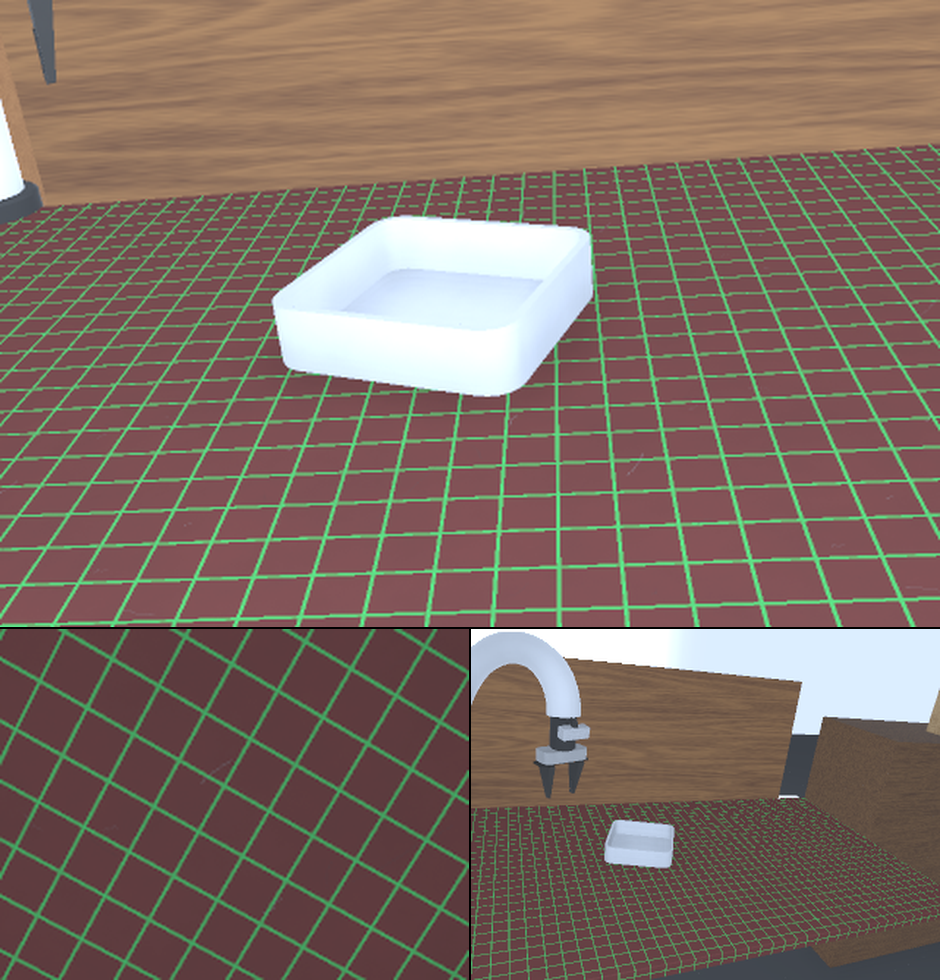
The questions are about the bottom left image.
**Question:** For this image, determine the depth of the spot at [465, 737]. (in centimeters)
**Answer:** 37 cm

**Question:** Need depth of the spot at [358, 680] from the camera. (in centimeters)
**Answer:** 36 cm

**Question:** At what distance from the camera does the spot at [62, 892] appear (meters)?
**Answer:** 0.33 m

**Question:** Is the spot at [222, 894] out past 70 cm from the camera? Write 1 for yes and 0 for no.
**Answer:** 0

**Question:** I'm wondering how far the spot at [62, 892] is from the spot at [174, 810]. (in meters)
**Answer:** 0.08 m

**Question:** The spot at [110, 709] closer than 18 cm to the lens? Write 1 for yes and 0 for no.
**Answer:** 0

